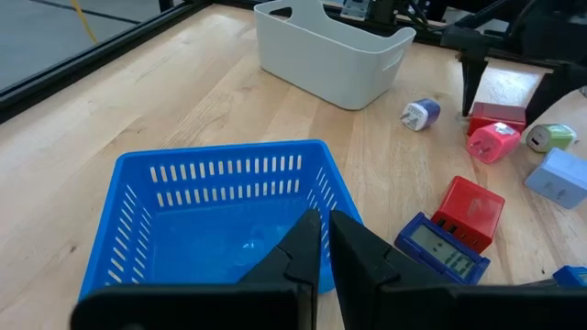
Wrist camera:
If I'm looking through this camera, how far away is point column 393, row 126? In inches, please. ~14.8 inches.
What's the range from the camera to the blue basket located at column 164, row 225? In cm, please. ~23.6 centimeters.
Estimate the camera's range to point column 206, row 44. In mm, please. ~497 millimeters.
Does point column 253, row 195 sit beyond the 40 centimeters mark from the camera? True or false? False.
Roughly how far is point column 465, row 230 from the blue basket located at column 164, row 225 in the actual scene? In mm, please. ~242 millimeters.
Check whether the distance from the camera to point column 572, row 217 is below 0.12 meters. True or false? False.
